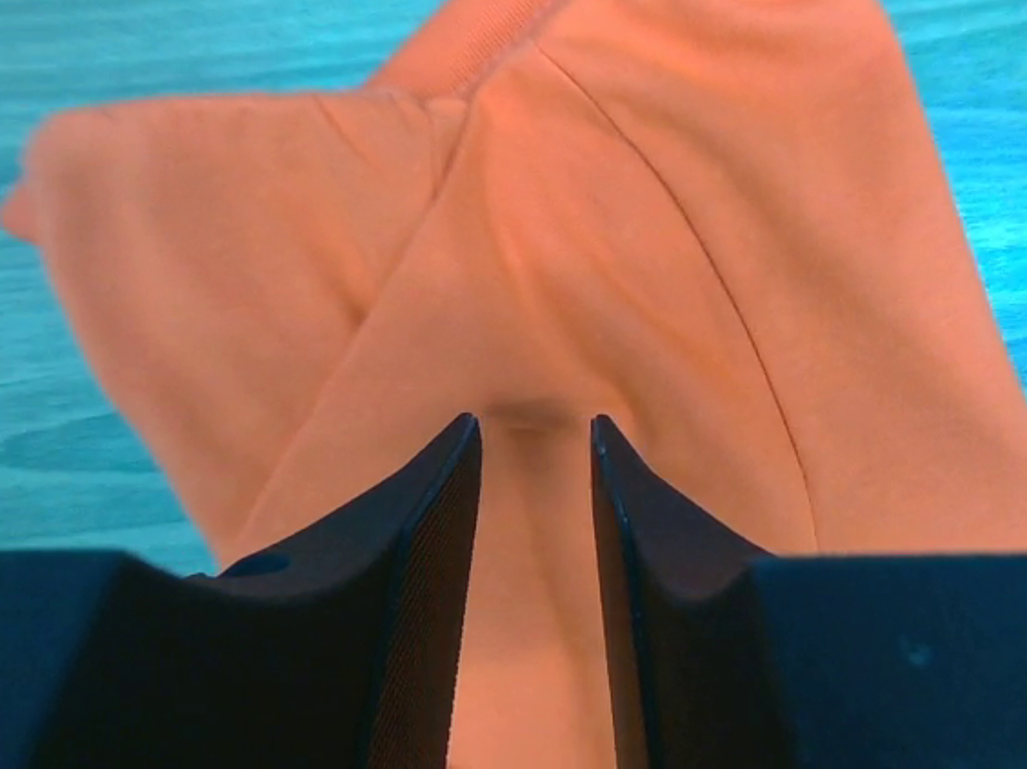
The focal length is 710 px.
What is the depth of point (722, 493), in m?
0.18
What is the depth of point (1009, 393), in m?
0.17
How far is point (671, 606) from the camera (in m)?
0.04
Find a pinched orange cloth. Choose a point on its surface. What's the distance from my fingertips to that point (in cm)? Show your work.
Where the fingertips would meet: at (533, 420), depth ≈ 14.9 cm
Pinched orange cloth: at (638, 191), depth ≈ 17.2 cm
Ahead = object depth − fingertip depth = 17.2 − 14.9 = 2.3 cm
Right of the fingertips ≈ 2.5 cm
Down from the fingertips ≈ -5.3 cm
Straight-line distance = √(ahead² + right² + down²) = √(2.3² + 2.5² + (-5.3)²) = 6.3 cm
